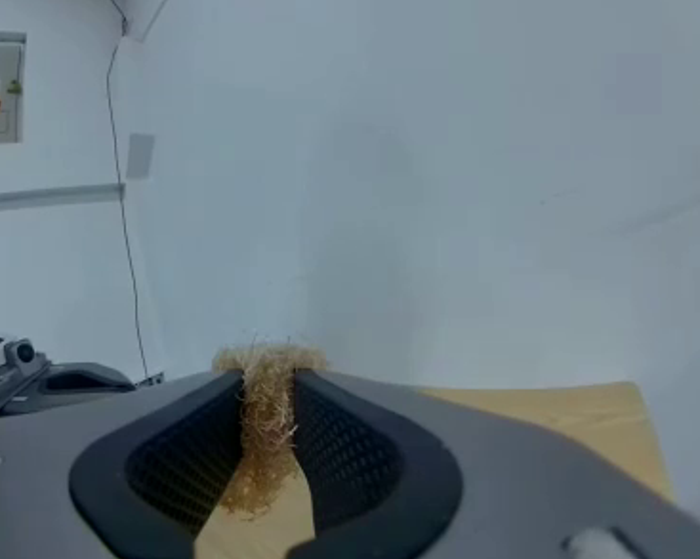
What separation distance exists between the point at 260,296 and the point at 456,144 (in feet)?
1.897

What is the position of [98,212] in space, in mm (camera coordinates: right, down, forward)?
(-937, -227, 798)

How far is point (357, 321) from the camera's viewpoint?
2.030ft

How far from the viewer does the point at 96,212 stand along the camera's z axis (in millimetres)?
792

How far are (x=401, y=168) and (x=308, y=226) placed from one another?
23.4 centimetres

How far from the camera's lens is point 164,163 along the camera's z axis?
0.841m

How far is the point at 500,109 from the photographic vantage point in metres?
0.388

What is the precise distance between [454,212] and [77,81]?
143.0 centimetres

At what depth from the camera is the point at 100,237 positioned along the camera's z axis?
81.0 cm

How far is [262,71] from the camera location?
1.811 ft

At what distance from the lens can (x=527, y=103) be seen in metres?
0.368

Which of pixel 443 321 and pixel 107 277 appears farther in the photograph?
pixel 107 277

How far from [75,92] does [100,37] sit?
353 millimetres

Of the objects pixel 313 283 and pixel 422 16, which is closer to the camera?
pixel 422 16

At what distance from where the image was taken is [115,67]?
2.433ft

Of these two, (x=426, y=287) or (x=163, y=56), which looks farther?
(x=163, y=56)

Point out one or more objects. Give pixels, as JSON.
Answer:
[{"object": "loofah fibres", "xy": [266, 420]}]

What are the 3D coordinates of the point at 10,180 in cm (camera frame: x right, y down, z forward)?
(-113.9, -30.0, 51.1)
